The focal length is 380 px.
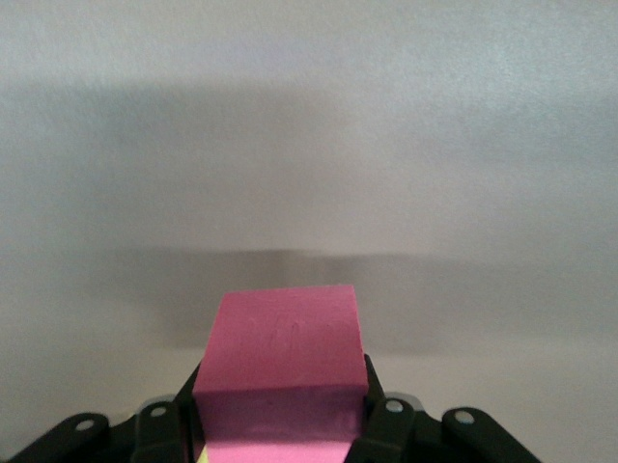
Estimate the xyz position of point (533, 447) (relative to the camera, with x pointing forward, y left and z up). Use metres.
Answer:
(0.276, -0.166, -0.160)

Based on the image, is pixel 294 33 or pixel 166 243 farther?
pixel 166 243

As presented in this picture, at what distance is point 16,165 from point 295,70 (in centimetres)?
16.8

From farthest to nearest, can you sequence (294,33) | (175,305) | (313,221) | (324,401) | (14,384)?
(14,384) > (175,305) > (313,221) > (294,33) > (324,401)

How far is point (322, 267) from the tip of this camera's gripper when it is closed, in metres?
0.078

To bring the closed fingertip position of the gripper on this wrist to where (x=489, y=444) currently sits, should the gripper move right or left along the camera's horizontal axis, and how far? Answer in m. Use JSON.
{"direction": "right", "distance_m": 0.056}

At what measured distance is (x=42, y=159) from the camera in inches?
8.26

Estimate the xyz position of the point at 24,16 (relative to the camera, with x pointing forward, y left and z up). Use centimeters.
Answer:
(18.5, 14.3, 10.8)

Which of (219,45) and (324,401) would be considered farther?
(219,45)

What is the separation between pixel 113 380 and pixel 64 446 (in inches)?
7.42

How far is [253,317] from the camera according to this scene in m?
0.150

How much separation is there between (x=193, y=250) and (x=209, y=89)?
0.093m

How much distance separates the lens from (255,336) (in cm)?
14.1

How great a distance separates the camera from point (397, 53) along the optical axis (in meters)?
0.187

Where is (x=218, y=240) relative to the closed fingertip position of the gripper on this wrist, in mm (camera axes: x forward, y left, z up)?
(61, 45, 55)

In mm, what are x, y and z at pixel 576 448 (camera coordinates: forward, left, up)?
(275, -197, -160)

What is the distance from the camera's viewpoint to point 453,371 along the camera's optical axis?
254 millimetres

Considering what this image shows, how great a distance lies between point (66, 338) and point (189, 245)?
0.376 feet

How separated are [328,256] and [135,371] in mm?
159

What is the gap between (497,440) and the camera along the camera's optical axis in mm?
95

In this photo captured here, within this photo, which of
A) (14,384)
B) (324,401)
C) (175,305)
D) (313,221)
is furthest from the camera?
(14,384)

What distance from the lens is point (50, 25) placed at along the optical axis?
18.6cm

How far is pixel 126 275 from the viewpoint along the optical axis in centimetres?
23.3

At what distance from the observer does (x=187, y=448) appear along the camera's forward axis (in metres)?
0.113

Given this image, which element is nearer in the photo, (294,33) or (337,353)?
(337,353)

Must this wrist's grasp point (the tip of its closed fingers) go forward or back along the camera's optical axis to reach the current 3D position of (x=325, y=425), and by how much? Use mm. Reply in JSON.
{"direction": "back", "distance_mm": 38}
